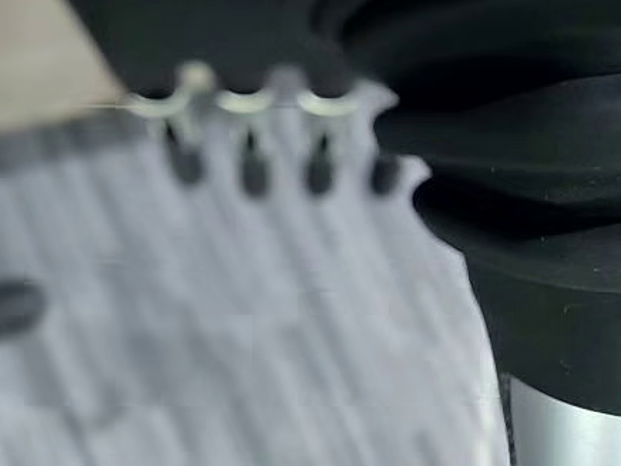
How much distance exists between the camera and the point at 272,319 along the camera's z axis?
0.63 meters

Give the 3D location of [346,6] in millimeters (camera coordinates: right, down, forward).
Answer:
(6, -37, 76)

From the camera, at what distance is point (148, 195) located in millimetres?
623

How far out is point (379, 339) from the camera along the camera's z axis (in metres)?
0.67

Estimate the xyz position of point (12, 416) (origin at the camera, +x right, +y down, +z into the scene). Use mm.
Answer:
(-362, 223, 522)

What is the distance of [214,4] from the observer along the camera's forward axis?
0.278 ft

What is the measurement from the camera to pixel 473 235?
0.274 feet

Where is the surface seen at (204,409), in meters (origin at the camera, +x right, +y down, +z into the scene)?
(-0.143, 0.238, 0.580)

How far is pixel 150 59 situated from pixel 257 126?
4.1 centimetres

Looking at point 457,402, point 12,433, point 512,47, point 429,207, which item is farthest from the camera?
point 457,402

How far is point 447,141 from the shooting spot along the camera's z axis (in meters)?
0.08

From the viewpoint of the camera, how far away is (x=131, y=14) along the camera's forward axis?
89 millimetres

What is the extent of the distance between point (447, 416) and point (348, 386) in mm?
181

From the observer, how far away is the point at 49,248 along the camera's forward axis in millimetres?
577

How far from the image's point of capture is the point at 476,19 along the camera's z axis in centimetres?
6.5

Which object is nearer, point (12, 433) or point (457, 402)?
point (12, 433)

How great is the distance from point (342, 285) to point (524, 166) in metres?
0.61

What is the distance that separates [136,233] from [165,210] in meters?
0.05

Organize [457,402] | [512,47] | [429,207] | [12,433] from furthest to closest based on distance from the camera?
1. [457,402]
2. [12,433]
3. [429,207]
4. [512,47]

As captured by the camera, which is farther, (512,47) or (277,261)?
(277,261)

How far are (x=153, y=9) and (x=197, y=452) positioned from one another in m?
0.59

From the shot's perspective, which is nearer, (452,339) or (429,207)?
(429,207)

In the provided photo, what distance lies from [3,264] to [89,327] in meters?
0.13
